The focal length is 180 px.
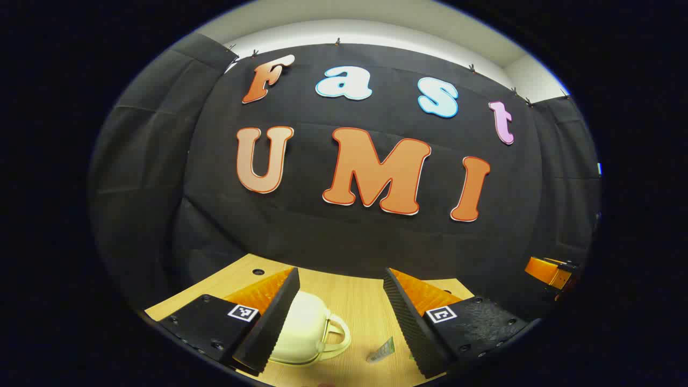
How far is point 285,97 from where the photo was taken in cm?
58.5

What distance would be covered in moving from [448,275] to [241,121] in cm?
127.7

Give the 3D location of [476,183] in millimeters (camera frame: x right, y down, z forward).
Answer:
(511, -56, 514)

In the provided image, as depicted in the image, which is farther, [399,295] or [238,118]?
[238,118]

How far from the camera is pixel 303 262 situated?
79.7 centimetres

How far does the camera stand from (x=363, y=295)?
0.644m

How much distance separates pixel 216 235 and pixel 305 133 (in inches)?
32.85

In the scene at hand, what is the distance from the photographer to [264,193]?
28.18 inches

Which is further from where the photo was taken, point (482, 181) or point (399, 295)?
point (482, 181)

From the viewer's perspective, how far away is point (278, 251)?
2.610 feet

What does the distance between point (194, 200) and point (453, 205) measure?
135.3cm

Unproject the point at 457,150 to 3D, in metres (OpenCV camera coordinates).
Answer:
(0.436, -0.200, 0.529)

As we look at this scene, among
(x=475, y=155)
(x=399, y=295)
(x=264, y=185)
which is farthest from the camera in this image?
(x=264, y=185)

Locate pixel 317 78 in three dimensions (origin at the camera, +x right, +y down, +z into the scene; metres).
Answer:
(-0.106, -0.550, 0.547)

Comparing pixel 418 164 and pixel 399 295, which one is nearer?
pixel 399 295

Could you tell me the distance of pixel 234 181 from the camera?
2.350 ft

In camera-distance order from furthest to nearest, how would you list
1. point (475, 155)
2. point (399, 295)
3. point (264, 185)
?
point (264, 185) → point (475, 155) → point (399, 295)

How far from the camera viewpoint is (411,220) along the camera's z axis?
645 millimetres

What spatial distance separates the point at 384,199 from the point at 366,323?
541 mm

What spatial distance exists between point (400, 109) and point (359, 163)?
28.7 centimetres

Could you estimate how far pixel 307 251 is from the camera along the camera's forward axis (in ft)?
2.534

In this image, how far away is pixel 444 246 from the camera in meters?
0.610

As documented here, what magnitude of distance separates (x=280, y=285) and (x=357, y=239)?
631 mm
